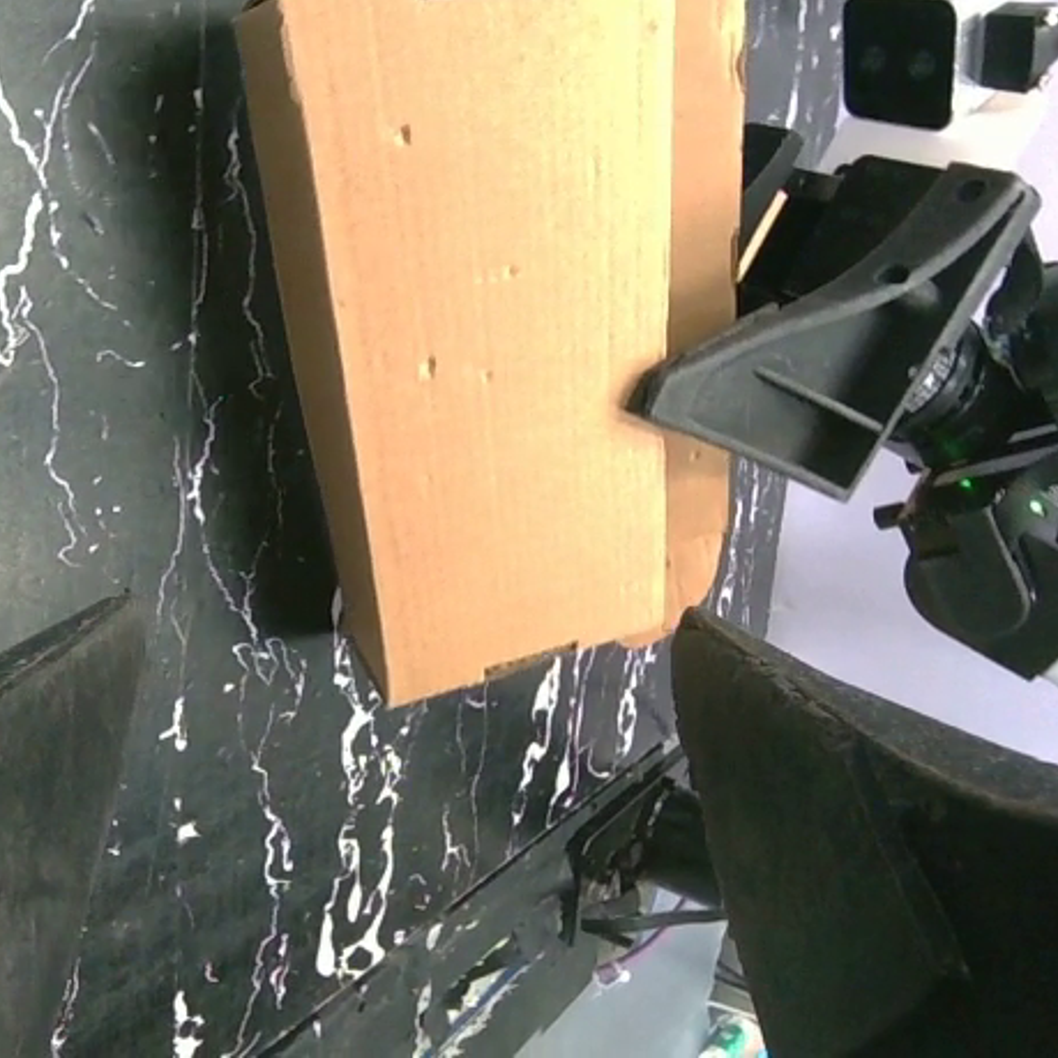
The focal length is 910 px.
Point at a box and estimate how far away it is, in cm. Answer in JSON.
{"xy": [464, 130], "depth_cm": 19.9}
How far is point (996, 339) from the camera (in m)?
0.311
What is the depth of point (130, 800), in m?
0.242
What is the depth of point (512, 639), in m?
0.260
